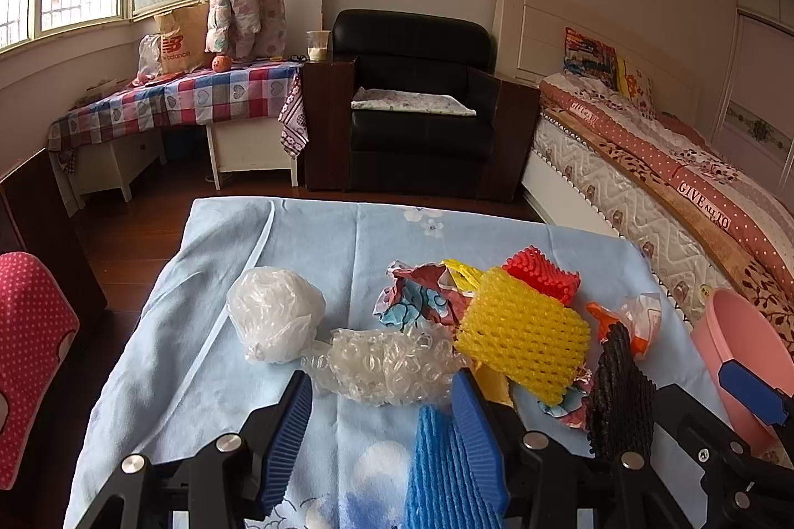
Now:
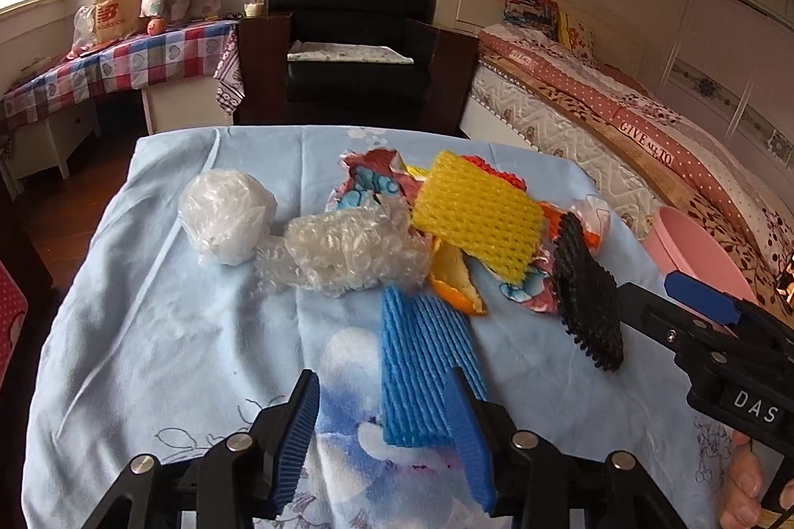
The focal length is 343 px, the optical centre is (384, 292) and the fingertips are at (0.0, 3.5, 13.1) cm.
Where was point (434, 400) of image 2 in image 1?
[452, 520]
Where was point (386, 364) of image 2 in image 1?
[412, 485]
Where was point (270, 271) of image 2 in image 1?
[314, 378]
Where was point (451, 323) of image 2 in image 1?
[481, 446]
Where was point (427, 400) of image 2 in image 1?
[445, 520]
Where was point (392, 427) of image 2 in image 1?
out of view
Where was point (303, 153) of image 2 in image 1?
[357, 236]
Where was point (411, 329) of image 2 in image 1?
[441, 452]
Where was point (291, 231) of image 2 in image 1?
[335, 347]
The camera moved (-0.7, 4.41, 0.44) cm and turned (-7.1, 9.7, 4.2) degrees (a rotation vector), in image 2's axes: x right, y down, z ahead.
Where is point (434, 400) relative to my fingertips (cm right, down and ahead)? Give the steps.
Same point in image 1: (452, 520)
Lens distortion: too large to triangulate
Estimated depth ≈ 14.7 cm
Right of the camera ≈ 2.3 cm
Down from the camera ≈ 4.8 cm
From the fingertips = (right, down, depth) − fingertips = (2.3, 4.8, 14.7) − (0.0, 3.5, 13.1) = (2.3, 1.3, 1.6) cm
Between the fingers? maybe
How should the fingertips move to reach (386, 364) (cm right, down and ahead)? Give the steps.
Same point in image 1: (412, 485)
Lens distortion: too large to triangulate
Estimated depth ≈ 15.9 cm
Right of the camera = (x − centre x) × depth / focal length = (386 − 384) × 15.9 / 343 = 0.1 cm
Down from the camera = (y − centre y) × depth / focal length = (364 − 292) × 15.9 / 343 = 3.3 cm
From the fingertips = (right, down, depth) − fingertips = (0.1, 3.3, 15.9) − (0.0, 3.5, 13.1) = (0.1, -0.2, 2.8) cm
Between the fingers? no
